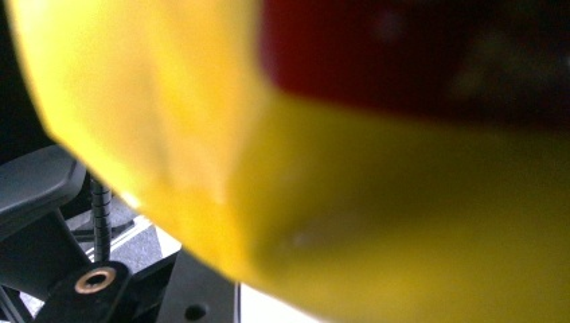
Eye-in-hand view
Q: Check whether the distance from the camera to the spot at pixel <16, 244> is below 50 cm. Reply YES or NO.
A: YES.
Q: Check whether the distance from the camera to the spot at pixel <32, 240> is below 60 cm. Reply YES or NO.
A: YES.
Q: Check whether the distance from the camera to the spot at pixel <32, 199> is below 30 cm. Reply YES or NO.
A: YES.
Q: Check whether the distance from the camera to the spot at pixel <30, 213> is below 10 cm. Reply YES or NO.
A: NO.
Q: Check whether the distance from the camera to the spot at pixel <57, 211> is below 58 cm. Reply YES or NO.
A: YES.
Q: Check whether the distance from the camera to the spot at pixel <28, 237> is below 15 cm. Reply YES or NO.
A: NO.
